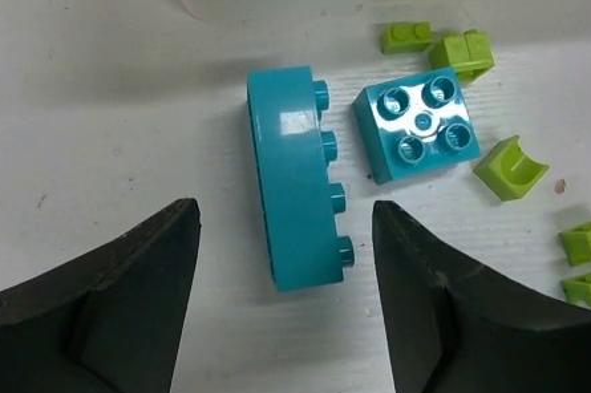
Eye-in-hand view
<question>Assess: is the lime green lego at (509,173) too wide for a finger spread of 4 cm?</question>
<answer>no</answer>
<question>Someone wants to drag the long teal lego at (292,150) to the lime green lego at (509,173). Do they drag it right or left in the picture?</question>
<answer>right</answer>
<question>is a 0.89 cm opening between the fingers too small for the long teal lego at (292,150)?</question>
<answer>yes</answer>
